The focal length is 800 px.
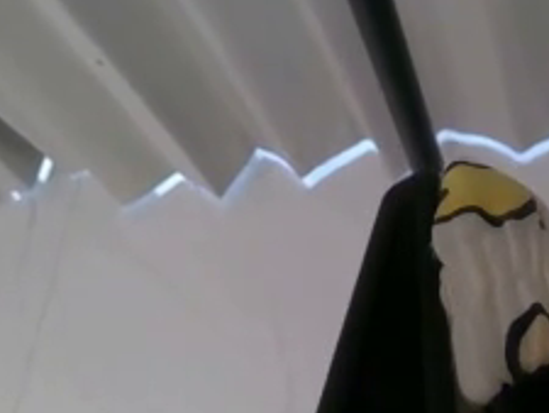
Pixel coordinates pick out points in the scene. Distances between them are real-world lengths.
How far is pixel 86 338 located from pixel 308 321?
43.0cm

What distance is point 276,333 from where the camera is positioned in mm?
1365

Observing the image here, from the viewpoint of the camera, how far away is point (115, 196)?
1.629 metres

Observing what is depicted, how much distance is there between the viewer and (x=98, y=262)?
5.177 feet

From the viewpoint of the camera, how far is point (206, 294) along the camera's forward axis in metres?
1.455

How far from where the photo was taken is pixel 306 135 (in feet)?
4.828

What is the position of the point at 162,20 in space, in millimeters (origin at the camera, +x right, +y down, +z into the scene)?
(-176, -299, 1317)

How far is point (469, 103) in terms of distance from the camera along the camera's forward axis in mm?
1354

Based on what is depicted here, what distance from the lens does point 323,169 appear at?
1489mm

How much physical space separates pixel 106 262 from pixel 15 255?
21.4 cm

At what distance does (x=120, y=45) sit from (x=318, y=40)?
32.7 centimetres

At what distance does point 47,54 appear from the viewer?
140.3cm

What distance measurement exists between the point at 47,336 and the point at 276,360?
1.535 ft

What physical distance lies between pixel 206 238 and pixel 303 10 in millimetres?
478

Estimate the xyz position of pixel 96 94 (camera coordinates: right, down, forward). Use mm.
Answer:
(-313, -201, 1477)

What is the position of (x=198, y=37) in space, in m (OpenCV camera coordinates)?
(-0.120, -0.279, 1.344)

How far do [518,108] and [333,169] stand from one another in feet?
1.179

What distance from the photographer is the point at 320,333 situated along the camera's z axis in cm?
133.1
